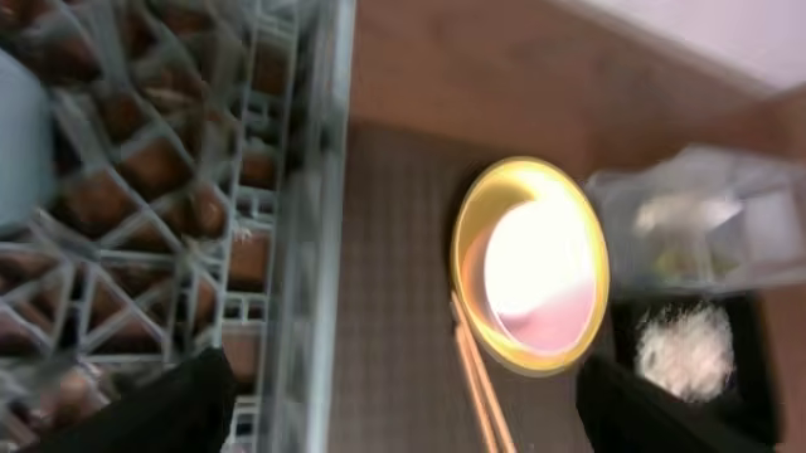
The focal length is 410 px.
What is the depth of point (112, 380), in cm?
21.6
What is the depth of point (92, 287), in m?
0.216
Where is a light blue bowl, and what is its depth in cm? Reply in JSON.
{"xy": [15, 139], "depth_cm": 15.2}
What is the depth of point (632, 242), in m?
0.461
